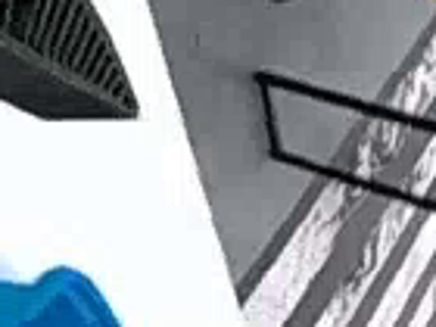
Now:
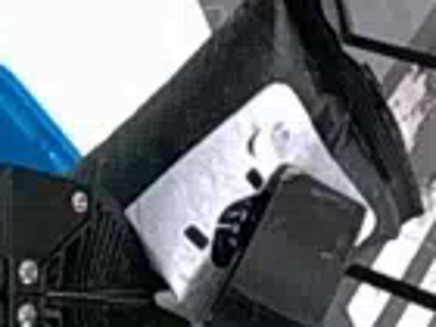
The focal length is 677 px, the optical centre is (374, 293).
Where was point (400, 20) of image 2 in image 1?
[323, 138]
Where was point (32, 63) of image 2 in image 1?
[76, 249]
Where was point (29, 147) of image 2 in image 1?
out of view
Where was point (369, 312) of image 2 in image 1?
out of view
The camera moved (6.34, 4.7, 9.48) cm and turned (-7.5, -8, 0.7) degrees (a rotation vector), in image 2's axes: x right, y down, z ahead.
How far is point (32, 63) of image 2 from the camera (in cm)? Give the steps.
In image 1: (76, 249)
Lens distortion: small
With the camera's turn undone = (76, 249) rotated by (7.5, 8, -0.7) degrees = (178, 166)
Parallax in x = 178 - 32 = 146 px
Pixels from centre = 178 - 374 = -196 px
Depth = (focal length * move right - pixels from centre * move ahead) / parallax = (677 * 6.34 - (-196) * 9.48) / 146 = (4292.18 - (-1858.08)) / 146 = 6150.26 / 146 = 42.1 cm
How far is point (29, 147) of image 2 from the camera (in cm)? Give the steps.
In image 1: out of view, so can't triangulate
Depth by eye: about 37.2 cm
